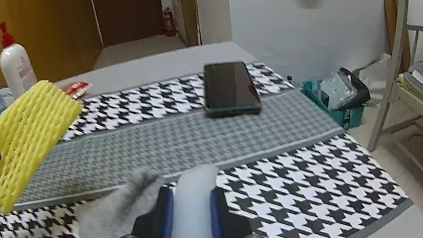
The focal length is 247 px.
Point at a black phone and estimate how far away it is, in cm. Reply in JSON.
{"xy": [232, 94], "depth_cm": 34.5}
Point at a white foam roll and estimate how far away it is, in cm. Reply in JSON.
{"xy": [192, 219], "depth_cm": 11.7}
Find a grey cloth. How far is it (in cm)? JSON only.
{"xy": [121, 205], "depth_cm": 20.5}
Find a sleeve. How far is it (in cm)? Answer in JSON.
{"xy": [30, 139], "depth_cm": 16.3}
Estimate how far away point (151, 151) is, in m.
0.286
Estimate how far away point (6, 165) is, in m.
0.150
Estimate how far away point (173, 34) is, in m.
3.545
